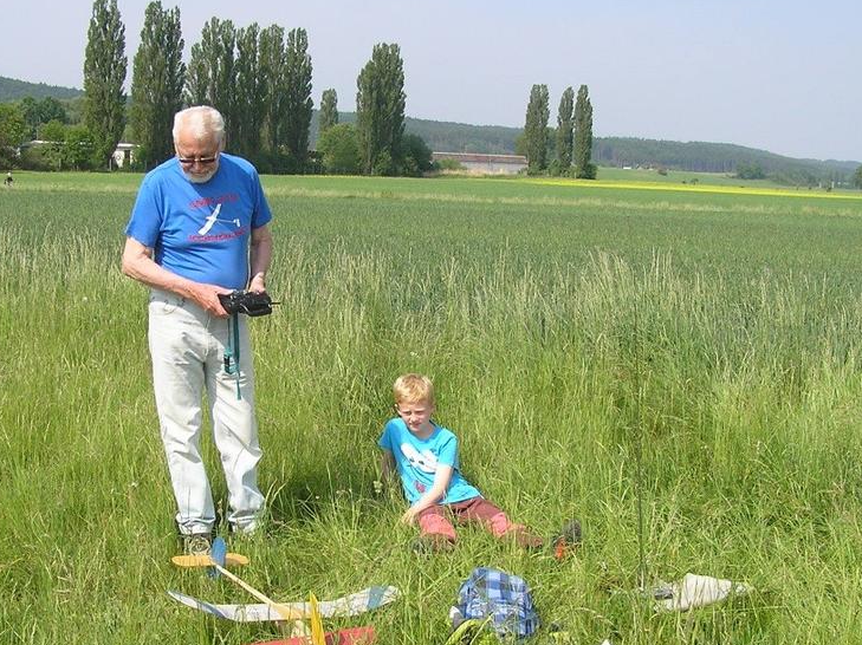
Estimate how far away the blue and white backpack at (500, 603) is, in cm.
337.5
